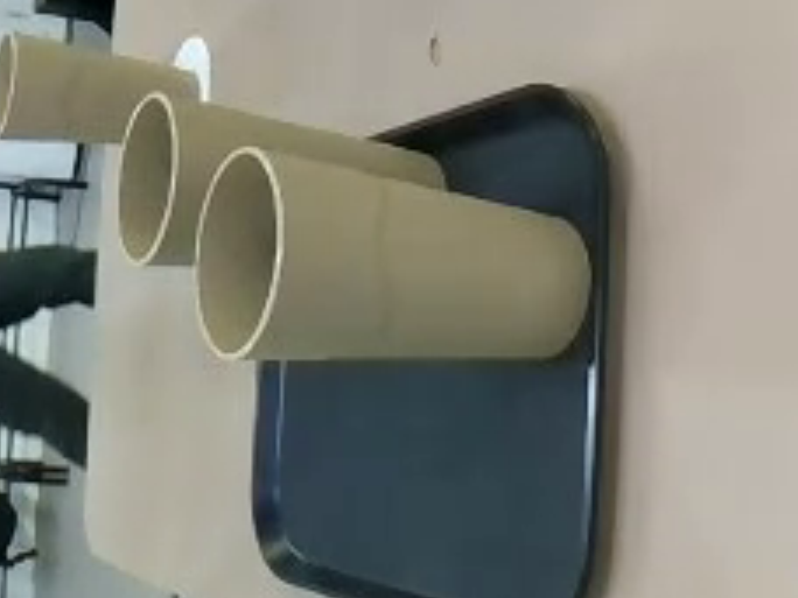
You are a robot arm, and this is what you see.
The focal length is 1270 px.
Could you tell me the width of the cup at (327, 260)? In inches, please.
3 inches.
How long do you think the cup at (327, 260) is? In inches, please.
7 inches.
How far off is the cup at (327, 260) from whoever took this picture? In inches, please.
19 inches.
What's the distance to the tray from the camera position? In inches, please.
26 inches.
